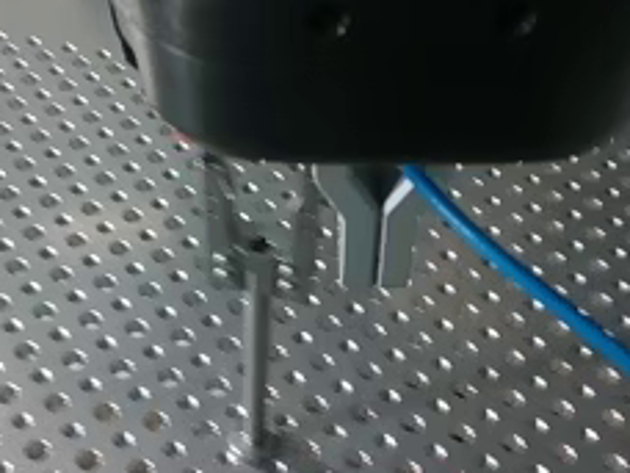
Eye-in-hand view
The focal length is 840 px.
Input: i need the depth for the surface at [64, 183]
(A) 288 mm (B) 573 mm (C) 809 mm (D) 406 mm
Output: D
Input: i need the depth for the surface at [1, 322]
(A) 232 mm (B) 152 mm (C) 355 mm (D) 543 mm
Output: C
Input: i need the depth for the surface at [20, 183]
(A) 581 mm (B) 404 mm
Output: B
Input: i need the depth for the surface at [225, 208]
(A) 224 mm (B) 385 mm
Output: A
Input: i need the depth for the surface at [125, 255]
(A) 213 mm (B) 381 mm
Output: B
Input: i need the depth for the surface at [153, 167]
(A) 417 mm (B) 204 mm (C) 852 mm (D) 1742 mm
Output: A
